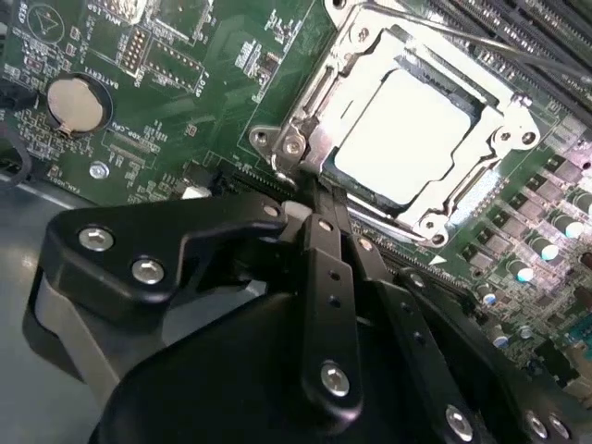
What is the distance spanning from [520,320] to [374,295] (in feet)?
0.480

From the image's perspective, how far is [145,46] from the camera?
0.133m

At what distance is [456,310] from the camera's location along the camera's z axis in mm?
115

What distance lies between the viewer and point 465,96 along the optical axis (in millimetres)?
140

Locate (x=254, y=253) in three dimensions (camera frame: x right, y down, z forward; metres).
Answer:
(-0.012, 0.010, 0.111)

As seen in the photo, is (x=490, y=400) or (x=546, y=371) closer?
(x=490, y=400)

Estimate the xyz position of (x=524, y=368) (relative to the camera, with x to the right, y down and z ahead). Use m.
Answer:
(0.137, 0.089, 0.216)

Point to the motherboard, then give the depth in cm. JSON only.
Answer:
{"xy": [158, 103], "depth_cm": 14.2}

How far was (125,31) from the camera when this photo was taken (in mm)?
130

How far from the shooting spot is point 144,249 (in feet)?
0.251

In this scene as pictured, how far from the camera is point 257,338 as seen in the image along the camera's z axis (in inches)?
2.97

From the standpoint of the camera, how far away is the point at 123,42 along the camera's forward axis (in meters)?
0.132

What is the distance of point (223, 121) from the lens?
146 mm

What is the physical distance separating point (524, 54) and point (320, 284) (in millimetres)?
119

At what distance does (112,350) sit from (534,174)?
0.171 metres

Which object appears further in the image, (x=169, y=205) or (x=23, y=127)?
(x=23, y=127)

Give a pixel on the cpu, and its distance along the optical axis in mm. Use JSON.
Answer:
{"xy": [400, 138], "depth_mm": 142}

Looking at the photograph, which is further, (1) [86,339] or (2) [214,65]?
(2) [214,65]

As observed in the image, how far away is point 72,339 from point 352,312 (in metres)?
0.058
